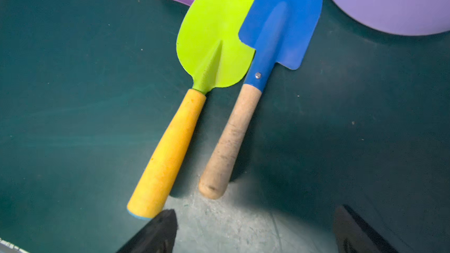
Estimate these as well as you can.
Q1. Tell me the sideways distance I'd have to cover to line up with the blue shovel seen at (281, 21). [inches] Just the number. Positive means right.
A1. 1.0

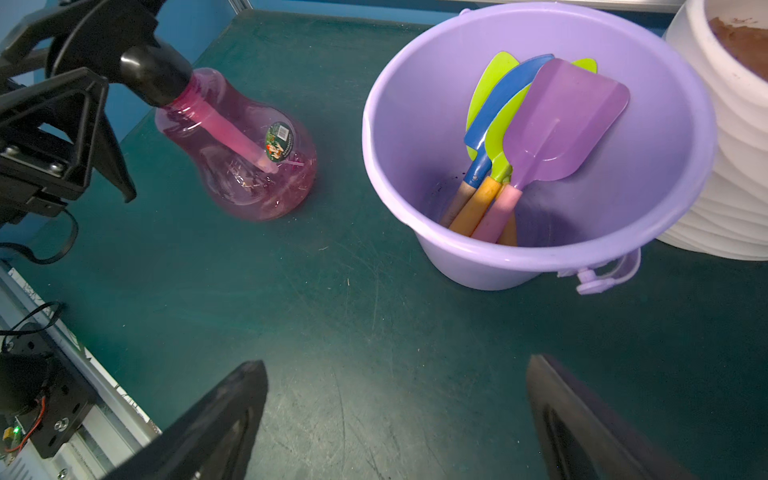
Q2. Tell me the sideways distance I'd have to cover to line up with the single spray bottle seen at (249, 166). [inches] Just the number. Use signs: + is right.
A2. -6.6

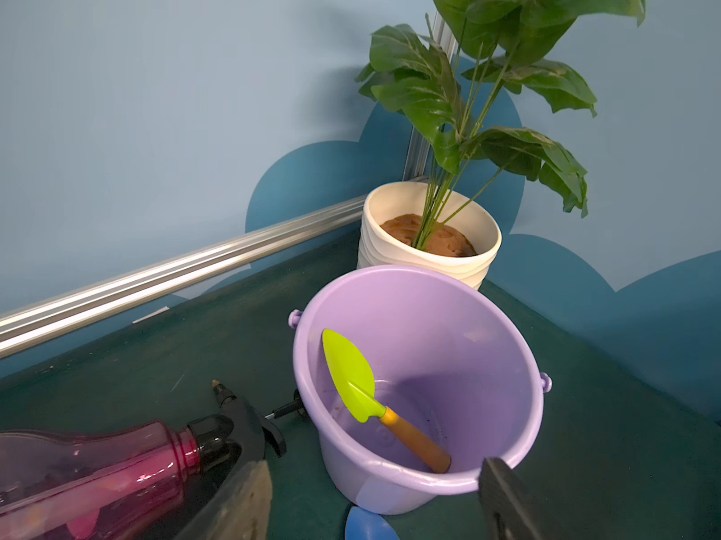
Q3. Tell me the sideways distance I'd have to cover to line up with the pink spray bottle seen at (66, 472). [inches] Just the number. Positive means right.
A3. -8.9

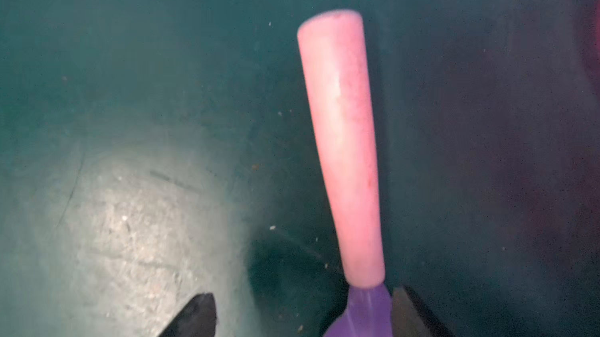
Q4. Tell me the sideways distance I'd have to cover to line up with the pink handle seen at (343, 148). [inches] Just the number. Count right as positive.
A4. 0.6

